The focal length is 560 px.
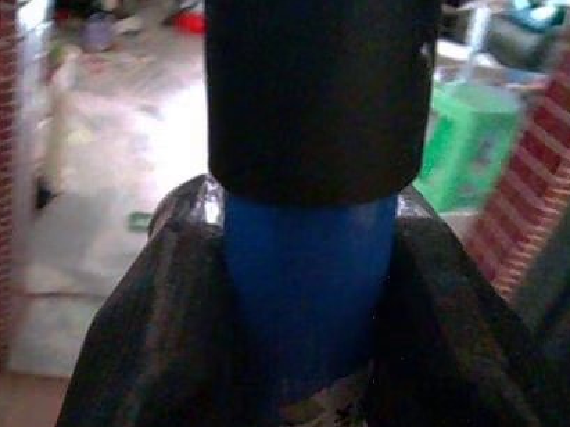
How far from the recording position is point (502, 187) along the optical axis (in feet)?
3.405

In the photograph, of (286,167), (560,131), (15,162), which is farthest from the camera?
(560,131)

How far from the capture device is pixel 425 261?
0.227ft

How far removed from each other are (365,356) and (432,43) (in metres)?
0.040

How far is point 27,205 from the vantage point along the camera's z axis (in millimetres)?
889

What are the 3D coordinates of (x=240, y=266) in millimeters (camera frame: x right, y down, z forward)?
(-5, 6, 68)

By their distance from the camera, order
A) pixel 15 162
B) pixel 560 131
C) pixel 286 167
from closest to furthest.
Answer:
pixel 286 167 < pixel 15 162 < pixel 560 131

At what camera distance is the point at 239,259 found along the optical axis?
67 millimetres

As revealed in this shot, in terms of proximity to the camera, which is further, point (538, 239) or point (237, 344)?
point (538, 239)

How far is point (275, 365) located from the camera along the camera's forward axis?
0.073m

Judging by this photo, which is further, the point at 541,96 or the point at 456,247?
the point at 541,96

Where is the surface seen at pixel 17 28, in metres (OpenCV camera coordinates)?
(-0.325, -0.225, 0.642)

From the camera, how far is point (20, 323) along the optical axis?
3.288 ft

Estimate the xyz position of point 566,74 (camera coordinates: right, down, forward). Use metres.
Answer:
(0.446, -0.224, 0.921)

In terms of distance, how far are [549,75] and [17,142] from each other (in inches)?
33.31

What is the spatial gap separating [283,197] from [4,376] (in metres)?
1.013

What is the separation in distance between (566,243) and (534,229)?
0.056m

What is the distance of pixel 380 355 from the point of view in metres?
0.075

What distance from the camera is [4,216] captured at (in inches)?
30.49

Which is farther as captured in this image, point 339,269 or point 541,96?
point 541,96

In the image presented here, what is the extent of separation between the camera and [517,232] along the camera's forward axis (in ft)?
3.219

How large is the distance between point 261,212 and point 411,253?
20 mm
